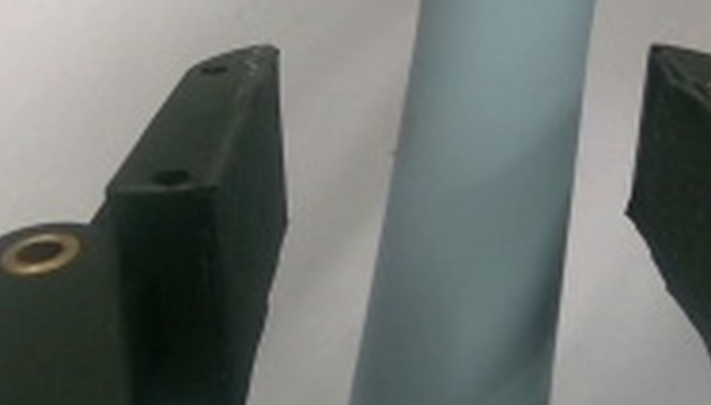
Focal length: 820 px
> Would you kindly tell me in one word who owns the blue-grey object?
Unknown
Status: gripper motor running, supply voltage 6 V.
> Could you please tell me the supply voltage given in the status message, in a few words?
6 V
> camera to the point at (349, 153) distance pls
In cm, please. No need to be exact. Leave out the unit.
21
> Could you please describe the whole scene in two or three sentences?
A smooth, blue-grey bar or strip runs from the top to the bottom of the view against a plain, pale surface. Dark gripper parts are visible on both sides of it, and the one on the left has holes in its top and a brass-coloured ring beside it.
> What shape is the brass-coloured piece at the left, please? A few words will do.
A round ring
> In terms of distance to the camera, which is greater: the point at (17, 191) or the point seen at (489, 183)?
point at (17, 191)
